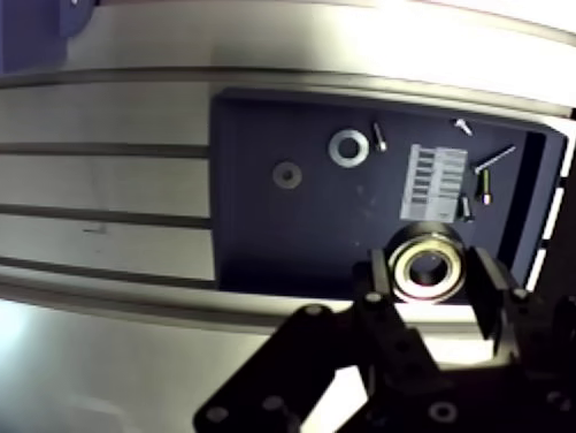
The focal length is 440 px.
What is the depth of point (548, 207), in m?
0.262
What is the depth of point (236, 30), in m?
0.234
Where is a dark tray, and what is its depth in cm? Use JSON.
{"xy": [269, 243], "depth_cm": 28.8}
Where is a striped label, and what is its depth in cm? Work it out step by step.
Pixel: (435, 182)
Edges: (406, 180), (462, 189)
Span in the image = √((462 - 406)² + (189 - 180)²) = 57 px
True span ≈ 3.7 cm
Depth = focal length · true span / span in the image = 440 · 3.7 / 57 = 28.6 cm
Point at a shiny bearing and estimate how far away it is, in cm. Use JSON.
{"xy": [431, 267], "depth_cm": 18.4}
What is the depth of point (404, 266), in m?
0.174
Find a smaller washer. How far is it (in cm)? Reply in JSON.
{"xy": [288, 175], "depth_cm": 26.9}
